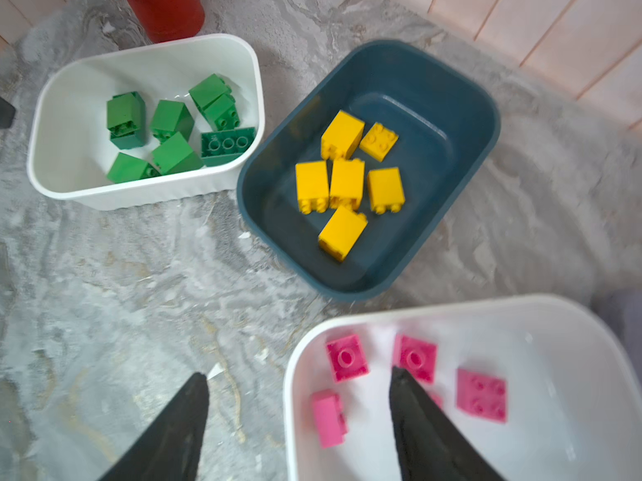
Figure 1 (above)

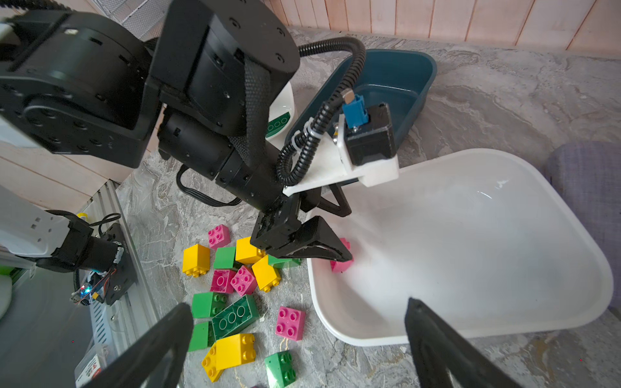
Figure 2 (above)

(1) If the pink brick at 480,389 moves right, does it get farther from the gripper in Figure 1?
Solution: yes
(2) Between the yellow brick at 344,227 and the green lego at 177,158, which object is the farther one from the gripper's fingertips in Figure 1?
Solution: the green lego
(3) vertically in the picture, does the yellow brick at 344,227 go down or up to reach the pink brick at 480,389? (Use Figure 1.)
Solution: down
